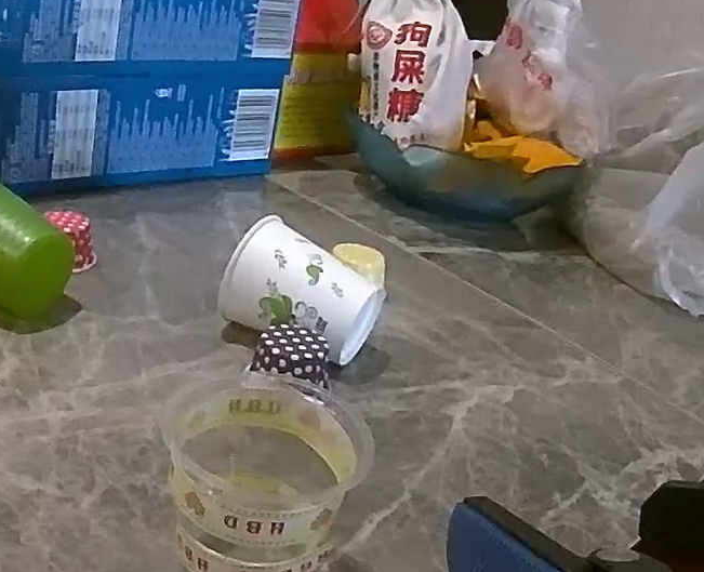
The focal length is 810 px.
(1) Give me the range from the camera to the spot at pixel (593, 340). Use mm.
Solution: 584mm
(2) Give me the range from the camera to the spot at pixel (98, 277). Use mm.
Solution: 516mm
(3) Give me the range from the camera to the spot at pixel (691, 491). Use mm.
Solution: 167mm
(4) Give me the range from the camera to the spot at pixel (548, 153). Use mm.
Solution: 712mm
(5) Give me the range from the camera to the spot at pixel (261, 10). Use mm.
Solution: 695mm
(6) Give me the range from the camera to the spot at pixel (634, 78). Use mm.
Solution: 805mm
